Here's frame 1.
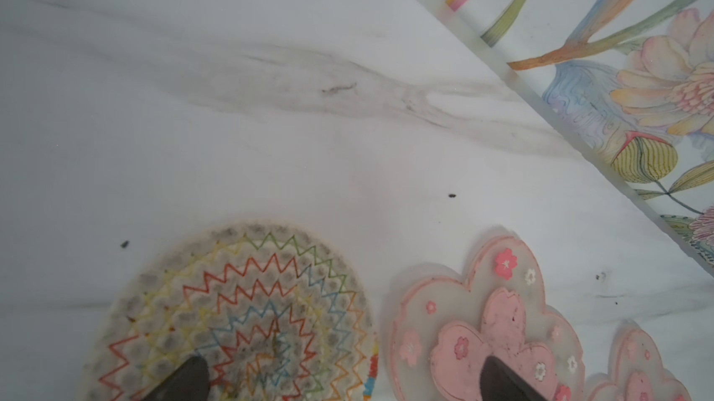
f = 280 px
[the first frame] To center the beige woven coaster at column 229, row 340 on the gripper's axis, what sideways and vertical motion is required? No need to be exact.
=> 4 cm left, then 0 cm up
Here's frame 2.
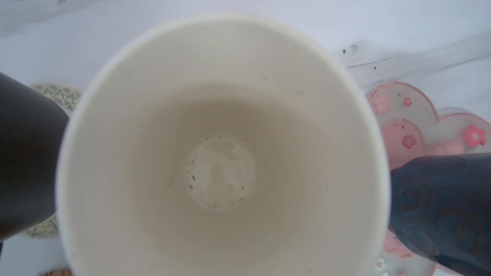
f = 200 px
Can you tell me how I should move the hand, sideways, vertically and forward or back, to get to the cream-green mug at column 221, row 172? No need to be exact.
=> 0 cm left, then 1 cm up, then 6 cm forward
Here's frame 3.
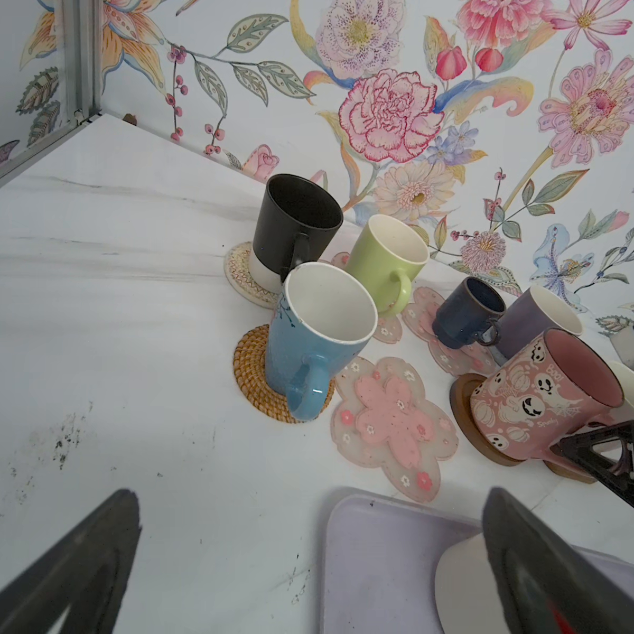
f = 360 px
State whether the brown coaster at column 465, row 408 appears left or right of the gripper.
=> right
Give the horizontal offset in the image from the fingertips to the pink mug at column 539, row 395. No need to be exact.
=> 23 cm right
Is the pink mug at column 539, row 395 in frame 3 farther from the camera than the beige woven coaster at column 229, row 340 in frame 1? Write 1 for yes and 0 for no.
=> 1
